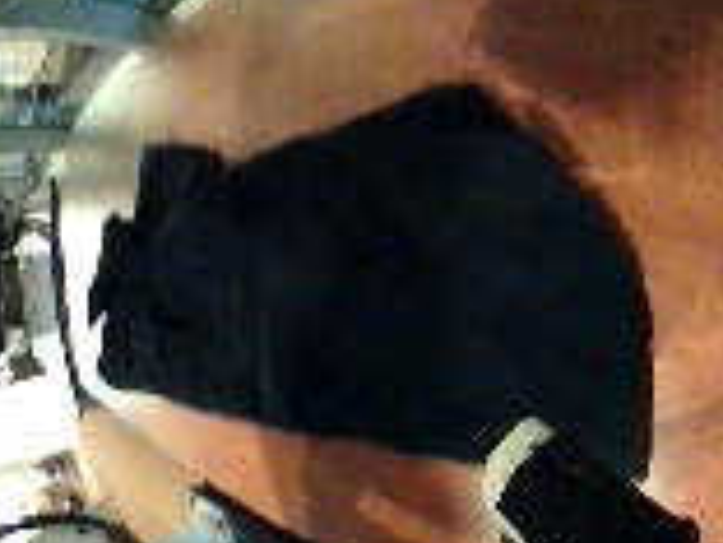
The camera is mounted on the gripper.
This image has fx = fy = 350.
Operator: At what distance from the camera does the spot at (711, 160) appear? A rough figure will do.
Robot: 121 mm
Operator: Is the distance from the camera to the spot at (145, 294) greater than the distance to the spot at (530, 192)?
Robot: Yes
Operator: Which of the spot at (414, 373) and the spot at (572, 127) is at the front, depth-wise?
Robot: The spot at (572, 127)
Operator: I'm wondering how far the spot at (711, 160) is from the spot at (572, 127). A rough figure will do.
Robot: 76 mm
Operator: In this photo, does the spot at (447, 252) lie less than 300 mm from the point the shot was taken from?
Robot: Yes
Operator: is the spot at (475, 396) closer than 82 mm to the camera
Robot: No
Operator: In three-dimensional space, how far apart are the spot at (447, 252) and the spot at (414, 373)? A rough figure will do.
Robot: 80 mm
